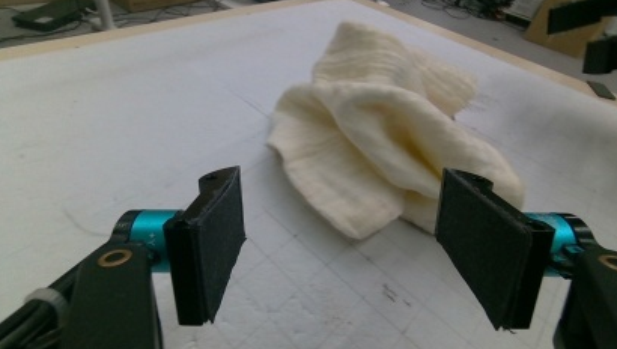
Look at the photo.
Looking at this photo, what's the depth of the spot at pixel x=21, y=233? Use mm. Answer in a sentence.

It's about 163 mm away.

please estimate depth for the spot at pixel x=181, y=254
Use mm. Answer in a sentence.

I'd say 70 mm.

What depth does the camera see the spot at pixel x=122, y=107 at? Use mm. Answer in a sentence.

It's roughly 247 mm from the lens.

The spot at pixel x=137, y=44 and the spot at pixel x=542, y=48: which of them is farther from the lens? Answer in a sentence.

The spot at pixel x=542, y=48 is the more distant one.

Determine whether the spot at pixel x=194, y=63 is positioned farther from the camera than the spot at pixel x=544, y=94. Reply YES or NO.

NO

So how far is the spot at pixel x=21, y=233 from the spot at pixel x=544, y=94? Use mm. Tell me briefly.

Roughly 463 mm.

